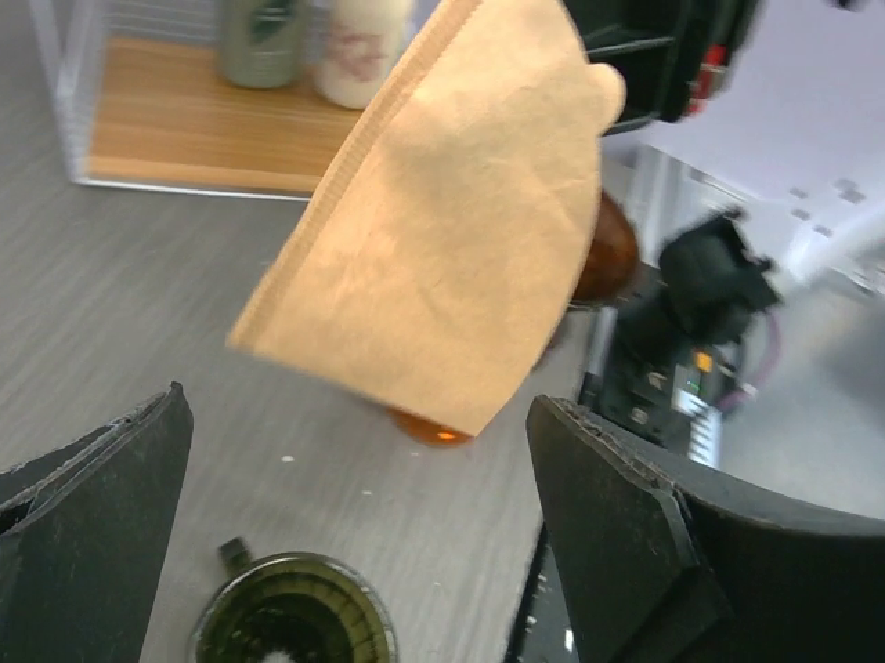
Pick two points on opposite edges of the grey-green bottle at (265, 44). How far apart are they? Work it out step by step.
Real size ≈ 8.1 cm
Edges: (217, 44), (303, 44)
Size in pixels = 303 − 217 = 86 px
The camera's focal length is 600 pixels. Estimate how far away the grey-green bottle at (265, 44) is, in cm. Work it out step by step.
Depth = focal length × real size ÷ size in pixels = 600 × 8.1 ÷ 86 = 56.5 cm
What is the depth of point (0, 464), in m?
0.382
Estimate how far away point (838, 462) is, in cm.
55.6
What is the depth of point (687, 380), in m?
0.553
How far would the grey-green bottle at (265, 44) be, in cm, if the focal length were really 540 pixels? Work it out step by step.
Depth = focal length × real size ÷ size in pixels = 540 × 8.1 ÷ 86 = 50.9 cm
